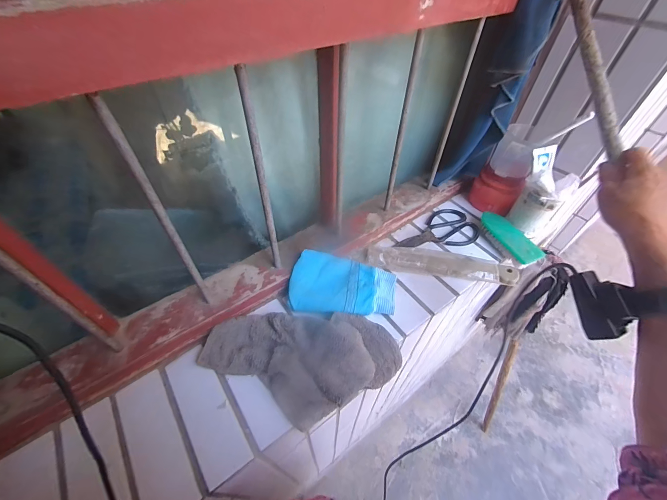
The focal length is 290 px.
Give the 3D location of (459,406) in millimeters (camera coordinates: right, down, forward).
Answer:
(660, 820, 1521)

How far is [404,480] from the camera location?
131.6cm

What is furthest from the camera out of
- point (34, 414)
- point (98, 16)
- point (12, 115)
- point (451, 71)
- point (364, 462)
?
point (364, 462)

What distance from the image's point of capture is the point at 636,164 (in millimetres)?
315

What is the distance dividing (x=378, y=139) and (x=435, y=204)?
20.5 centimetres

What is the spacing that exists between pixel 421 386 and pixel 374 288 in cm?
131.8

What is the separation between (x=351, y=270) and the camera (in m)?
0.535

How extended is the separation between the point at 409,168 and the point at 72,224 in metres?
0.927

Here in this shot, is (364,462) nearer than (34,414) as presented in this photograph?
No

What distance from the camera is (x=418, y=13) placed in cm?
33.8

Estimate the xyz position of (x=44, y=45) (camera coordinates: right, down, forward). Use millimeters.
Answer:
(-184, -130, 185)

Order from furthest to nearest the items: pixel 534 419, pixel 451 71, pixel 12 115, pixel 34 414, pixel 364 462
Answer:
pixel 534 419
pixel 364 462
pixel 12 115
pixel 451 71
pixel 34 414

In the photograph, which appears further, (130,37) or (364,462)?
(364,462)

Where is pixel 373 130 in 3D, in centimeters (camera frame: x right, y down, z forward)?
(7.9, -23.9, 58.2)

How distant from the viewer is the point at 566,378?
161.5cm

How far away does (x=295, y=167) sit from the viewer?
1.706 feet

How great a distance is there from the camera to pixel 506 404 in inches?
61.52

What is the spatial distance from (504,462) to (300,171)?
1.695 metres

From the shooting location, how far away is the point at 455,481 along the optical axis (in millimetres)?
1330

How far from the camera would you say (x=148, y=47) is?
0.709 feet

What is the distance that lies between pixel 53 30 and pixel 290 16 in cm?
17.4

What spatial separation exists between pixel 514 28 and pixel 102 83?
1.810 ft
